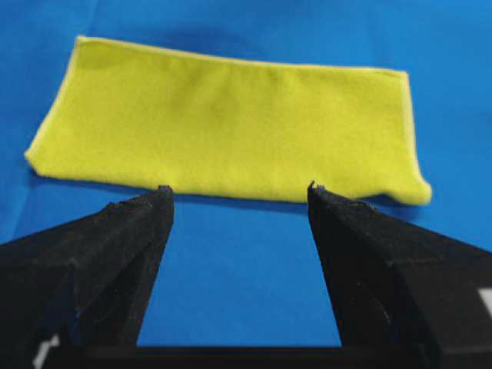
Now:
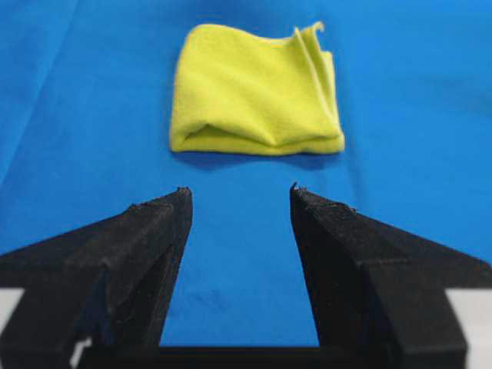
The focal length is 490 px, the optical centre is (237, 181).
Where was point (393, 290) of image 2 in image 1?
on the gripper
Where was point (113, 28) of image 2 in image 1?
[135, 35]
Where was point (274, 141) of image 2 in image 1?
hidden
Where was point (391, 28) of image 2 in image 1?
[460, 43]
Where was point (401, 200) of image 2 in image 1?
hidden
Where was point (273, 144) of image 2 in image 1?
hidden
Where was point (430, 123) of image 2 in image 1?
out of view
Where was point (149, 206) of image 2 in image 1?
on the gripper
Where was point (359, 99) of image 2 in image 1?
[419, 141]
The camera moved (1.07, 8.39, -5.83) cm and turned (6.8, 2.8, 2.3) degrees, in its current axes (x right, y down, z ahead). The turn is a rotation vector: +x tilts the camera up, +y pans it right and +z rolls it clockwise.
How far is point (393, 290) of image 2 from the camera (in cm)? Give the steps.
Match in image 1: it moves with the camera, so can't triangulate
Depth ≈ 8.8 cm
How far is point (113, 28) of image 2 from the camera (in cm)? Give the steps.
Match in image 1: (135, 35)
Lens distortion: small
Without the rotation = (135, 35) rotated by (-6.8, -2.8, -2.3) degrees = (108, 100)
Disparity in y = 100 − 28 = 72 px
Pixels from centre = 100 − 181 = -81 px
Depth = (focal length × move down − pixels from centre × move ahead) / disparity = (490 × 8.39 − (-81) × (-5.83)) / 72 = (4111.1 − 472.23) / 72 = 3638.87 / 72 = 50.5 cm
